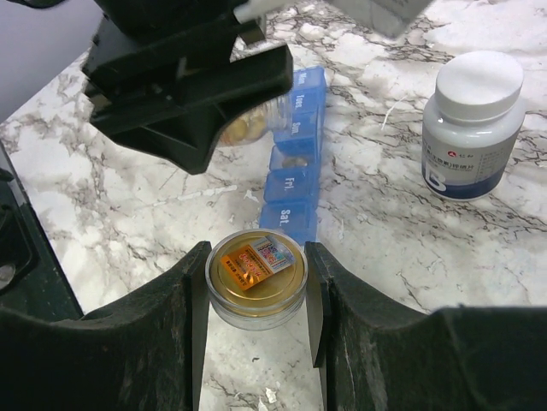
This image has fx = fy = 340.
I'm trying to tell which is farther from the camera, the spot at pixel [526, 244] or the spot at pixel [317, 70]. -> the spot at pixel [317, 70]
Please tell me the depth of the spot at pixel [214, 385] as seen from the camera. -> 8.9 inches
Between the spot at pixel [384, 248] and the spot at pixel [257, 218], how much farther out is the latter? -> 1.9 inches
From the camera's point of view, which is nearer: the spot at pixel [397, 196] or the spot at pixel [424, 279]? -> the spot at pixel [424, 279]
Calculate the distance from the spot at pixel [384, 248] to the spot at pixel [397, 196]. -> 1.6 inches
